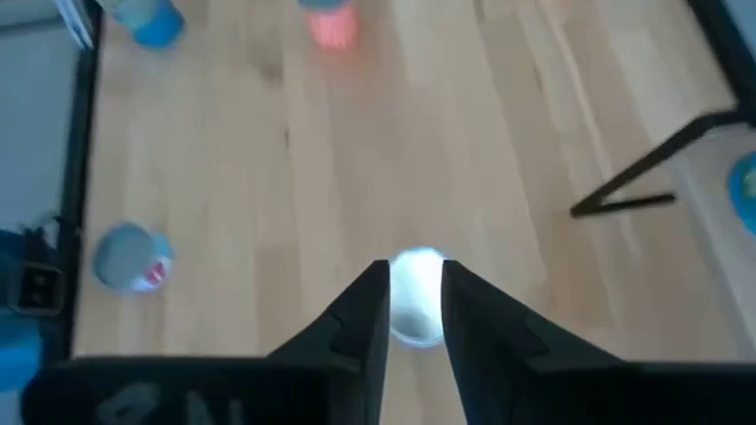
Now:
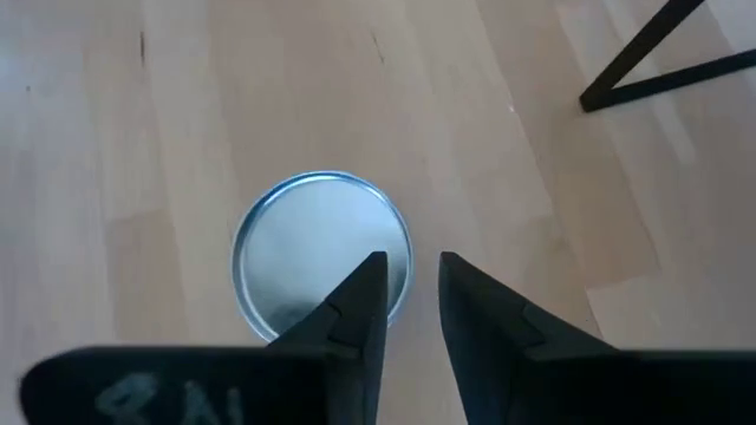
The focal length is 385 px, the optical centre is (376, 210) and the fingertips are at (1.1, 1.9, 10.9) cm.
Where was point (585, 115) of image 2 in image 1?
[573, 220]
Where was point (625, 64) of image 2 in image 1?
[605, 191]
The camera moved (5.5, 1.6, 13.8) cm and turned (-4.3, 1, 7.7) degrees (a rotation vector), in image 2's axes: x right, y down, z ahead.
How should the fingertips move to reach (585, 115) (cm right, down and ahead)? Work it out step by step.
Same point in image 1: (573, 220)
Lens distortion: small
Corrected for the turn = (573, 220) rotated by (4.3, -1, -7.7) degrees = (563, 165)
Parallax in y = 165 - 115 = 50 px
Pixels from centre = 165 - 210 = -45 px
Depth = (focal length * move down - pixels from centre * move ahead) / parallax = (385 * 1.6 - (-45) * 13.8) / 50 = (616 - (-621)) / 50 = 1237 / 50 = 24.7 cm
Right of the camera ≈ 13.5 cm
Down from the camera ≈ -6.2 cm
Offset = (right, down, depth) - fingertips = (13.5, -6.2, 24.7) - (1.1, 1.9, 10.9) = (12.4, -8.1, 13.8) cm
If I closed now, would that point be between the fingertips? no
